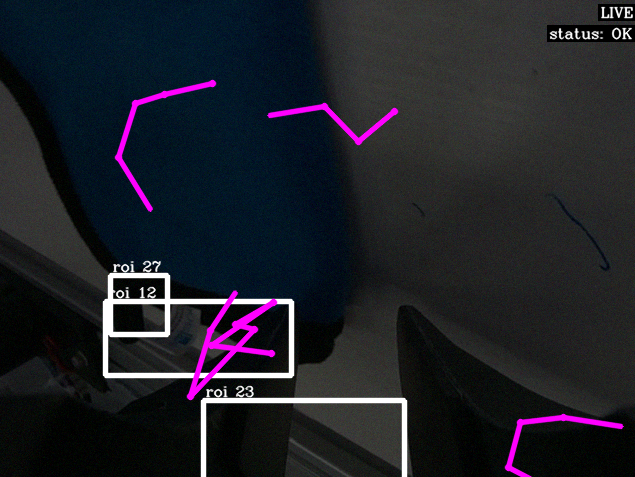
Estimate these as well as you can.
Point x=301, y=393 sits 22.9 cm from the camera.
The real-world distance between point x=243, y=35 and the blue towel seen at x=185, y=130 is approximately 4.3 cm.
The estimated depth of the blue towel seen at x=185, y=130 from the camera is 16.1 cm.
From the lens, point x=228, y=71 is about 13.8 cm away.
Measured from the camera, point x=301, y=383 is 22.6 cm away.
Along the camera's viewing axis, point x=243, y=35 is 12.9 cm out.
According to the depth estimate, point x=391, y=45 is 12.5 cm from the camera.
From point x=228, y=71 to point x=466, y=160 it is 7.0 cm.
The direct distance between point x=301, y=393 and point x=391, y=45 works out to 16.5 cm.
